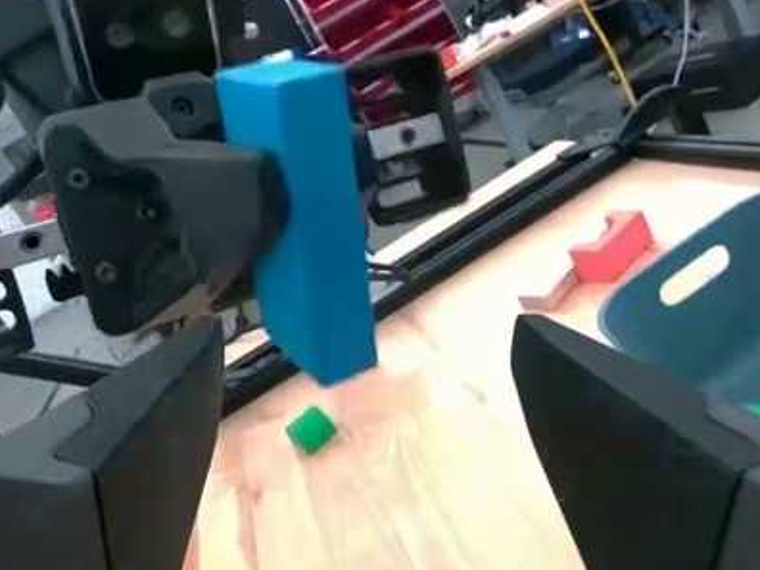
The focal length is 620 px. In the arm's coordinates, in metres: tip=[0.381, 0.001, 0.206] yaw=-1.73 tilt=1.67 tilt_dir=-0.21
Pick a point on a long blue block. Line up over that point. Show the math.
Long blue block: pixel (285, 98)
Where the gripper would land: (365, 337)
Offset right in the picture ≈ 0.010 m (measured in the arm's xy plane; from this camera angle, the point appears left of the landing spot)
Offset up in the picture ≈ 0.004 m
Picture right, in the arm's axes = (cos(yaw), sin(yaw)) = (cos(-1.73), sin(-1.73)) = (-0.159, -0.987)
Picture up, in the arm's axes = (-sin(yaw), cos(yaw)) = (0.987, -0.159)
Move = offset right × picture right + offset up × picture up = 0.010 × (-0.159, -0.987) + 0.004 × (0.987, -0.159) = (0.002, -0.011) m
Target = tip + move = (0.381, 0.001) + (0.002, -0.011) = (0.383, -0.010) m
Distance to move = √(0.002² + (-0.011)²) = 0.011 m
Lined up before moving (within 0.02 m)? 0.011 < 0.02, so yes
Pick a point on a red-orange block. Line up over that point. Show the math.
Red-orange block: pixel (603, 258)
Where the gripper would land: (365, 337)
Offset right in the picture ≈ 0.137 m
Offset up in the picture ≈ 0.349 m
Picture right, in the arm's axes = (cos(yaw), sin(yaw)) = (cos(-1.73), sin(-1.73)) = (-0.159, -0.987)
Picture up, in the arm's axes = (-sin(yaw), cos(yaw)) = (0.987, -0.159)
Move = offset right × picture right + offset up × picture up = 0.137 × (-0.159, -0.987) + 0.349 × (0.987, -0.159) = (0.323, -0.191) m
Target = tip + move = (0.381, 0.001) + (0.323, -0.191) = (0.704, -0.190) m
Distance to move = √(0.323² + (-0.191)²) = 0.375 m
Lined up before moving (within 0.02 m)? 0.375 ≥ 0.02, so no
